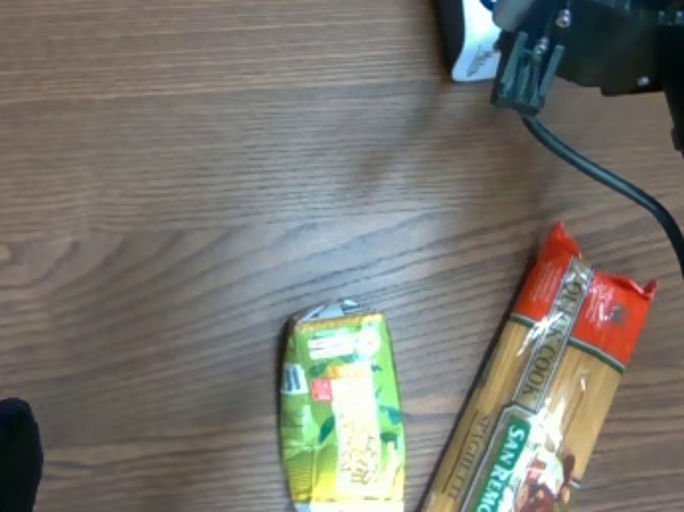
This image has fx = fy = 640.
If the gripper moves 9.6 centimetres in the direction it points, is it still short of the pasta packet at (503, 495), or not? yep
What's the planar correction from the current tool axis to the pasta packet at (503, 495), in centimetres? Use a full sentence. Depth aside, aligning with the pasta packet at (503, 495) needs a move of 7.9 centimetres right and 24.3 centimetres down.
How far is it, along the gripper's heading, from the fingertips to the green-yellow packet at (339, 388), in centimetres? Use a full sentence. Only counting the approach direction, the green-yellow packet at (339, 388) is forward of the fingertip plane by 21.9 centimetres.
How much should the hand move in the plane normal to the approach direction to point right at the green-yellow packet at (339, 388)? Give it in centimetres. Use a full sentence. The alignment correction needed for the green-yellow packet at (339, 388) in the tool frame is 1.7 centimetres left and 18.5 centimetres down.
